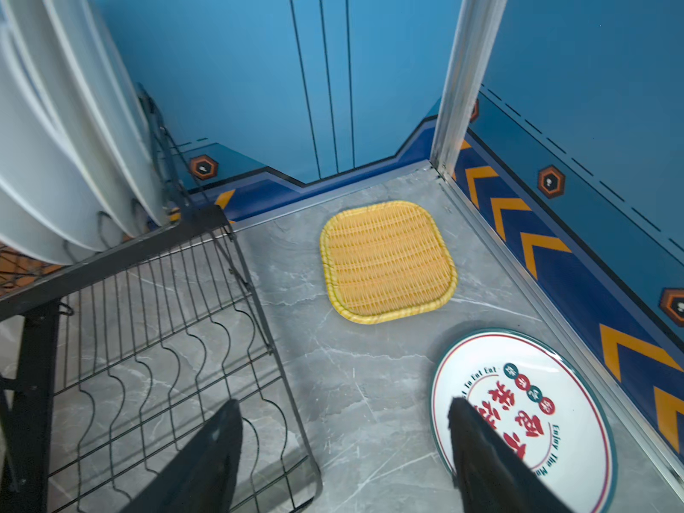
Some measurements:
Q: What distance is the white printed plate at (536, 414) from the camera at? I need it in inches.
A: about 13.9 inches
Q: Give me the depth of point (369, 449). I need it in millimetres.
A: about 352 millimetres
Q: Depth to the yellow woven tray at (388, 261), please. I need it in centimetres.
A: about 47.6 centimetres
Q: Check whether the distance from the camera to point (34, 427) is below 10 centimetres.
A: no
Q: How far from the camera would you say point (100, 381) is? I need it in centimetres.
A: about 41.6 centimetres
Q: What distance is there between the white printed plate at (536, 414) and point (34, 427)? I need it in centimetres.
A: about 60.9 centimetres
